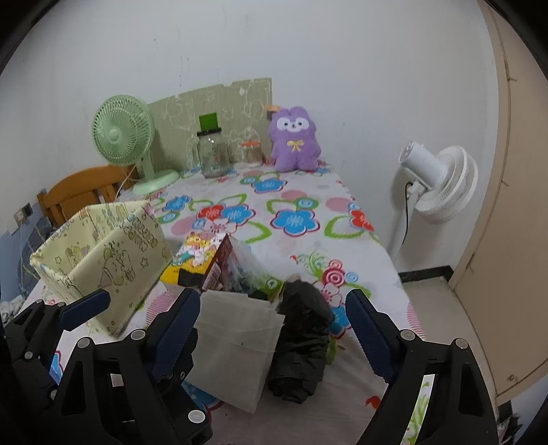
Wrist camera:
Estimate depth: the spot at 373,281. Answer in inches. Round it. 9
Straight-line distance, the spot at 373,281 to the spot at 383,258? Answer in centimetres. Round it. 5
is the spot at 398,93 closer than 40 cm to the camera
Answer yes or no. No.
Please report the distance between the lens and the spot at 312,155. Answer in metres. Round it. 0.54
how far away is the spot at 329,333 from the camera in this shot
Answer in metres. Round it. 0.18
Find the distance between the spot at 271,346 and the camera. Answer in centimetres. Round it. 14
